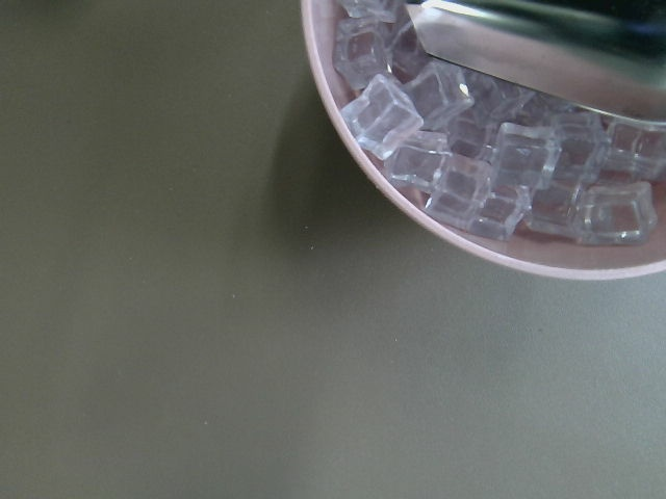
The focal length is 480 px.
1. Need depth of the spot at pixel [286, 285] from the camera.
26.0 cm
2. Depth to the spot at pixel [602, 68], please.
17.7 cm
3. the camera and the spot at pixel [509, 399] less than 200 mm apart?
No
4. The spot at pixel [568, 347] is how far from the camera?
26.3 cm
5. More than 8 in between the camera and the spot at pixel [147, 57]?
Yes
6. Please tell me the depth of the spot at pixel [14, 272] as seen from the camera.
25.7 cm
